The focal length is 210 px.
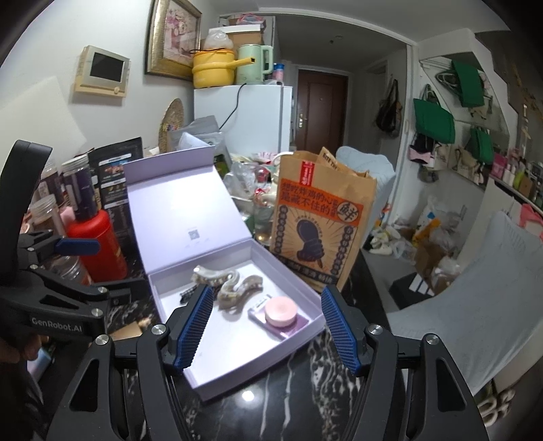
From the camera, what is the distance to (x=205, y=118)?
1.823 ft

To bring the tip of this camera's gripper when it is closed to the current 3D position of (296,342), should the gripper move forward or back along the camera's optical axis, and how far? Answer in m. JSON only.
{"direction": "forward", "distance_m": 0.135}

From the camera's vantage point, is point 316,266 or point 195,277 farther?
point 316,266

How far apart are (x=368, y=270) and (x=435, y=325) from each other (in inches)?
17.27

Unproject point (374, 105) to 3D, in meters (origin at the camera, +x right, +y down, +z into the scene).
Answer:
(1.400, -1.659, 2.115)

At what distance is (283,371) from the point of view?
0.818ft

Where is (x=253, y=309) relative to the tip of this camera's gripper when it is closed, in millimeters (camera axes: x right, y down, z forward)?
(-25, 91, 198)

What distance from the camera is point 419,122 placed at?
1.196 m

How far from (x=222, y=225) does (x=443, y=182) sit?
2.201 metres

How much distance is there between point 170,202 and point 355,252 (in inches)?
14.55

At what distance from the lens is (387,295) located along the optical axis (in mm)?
1258

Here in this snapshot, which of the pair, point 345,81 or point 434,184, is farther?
point 345,81

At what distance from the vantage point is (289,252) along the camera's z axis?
38.2cm

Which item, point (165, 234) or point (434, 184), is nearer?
point (165, 234)

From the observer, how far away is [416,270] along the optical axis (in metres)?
1.463

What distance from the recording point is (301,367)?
25.5cm

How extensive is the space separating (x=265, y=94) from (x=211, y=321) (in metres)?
0.997

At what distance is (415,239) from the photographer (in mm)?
1670

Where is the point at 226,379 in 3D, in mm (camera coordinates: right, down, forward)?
(-49, 177, 202)

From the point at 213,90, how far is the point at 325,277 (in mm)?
1017

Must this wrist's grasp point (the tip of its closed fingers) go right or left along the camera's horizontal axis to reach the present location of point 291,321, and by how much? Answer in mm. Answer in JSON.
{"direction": "right", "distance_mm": 34}

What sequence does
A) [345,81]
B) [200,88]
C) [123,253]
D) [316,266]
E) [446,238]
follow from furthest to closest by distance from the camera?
1. [345,81]
2. [446,238]
3. [200,88]
4. [123,253]
5. [316,266]

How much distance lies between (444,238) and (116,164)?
2.084m

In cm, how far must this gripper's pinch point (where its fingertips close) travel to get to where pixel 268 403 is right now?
20.5

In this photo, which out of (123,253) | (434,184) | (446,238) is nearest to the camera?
(123,253)

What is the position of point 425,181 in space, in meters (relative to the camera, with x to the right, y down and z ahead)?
(1.538, -0.492, 1.573)

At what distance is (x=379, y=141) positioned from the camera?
2046 millimetres
